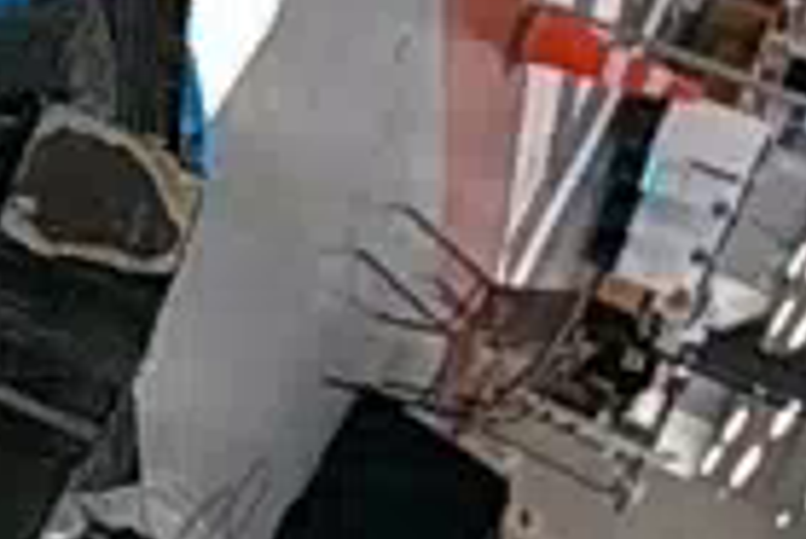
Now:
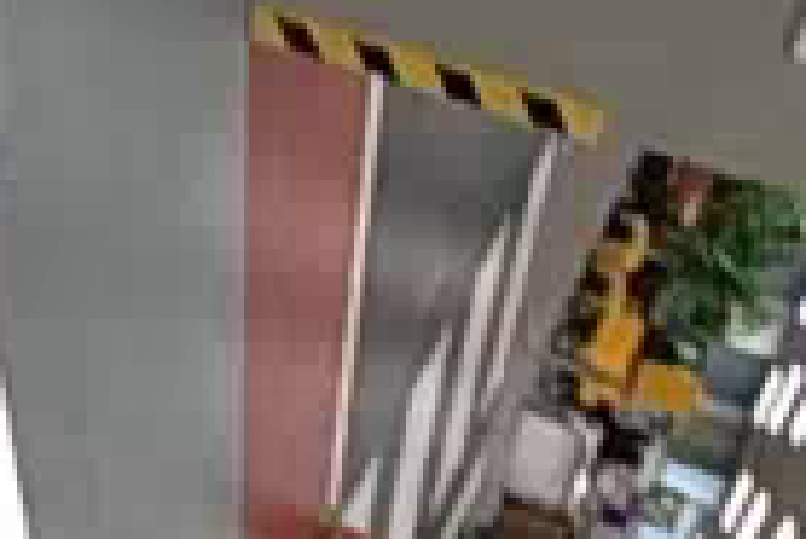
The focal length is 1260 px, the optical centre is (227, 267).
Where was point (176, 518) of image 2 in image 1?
out of view
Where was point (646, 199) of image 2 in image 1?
out of view
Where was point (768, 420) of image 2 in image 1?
out of view
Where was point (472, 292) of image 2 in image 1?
out of view
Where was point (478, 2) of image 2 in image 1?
out of view
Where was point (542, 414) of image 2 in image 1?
out of view
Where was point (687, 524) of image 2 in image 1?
out of view
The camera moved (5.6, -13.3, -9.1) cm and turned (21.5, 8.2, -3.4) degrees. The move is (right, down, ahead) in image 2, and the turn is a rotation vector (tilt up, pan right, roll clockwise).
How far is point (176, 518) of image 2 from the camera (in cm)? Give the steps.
Match in image 1: out of view, so can't triangulate
Estimated depth ≈ 354.3 cm
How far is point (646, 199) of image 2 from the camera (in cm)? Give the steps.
Match in image 1: out of view, so can't triangulate
Estimated depth ≈ 1009.0 cm
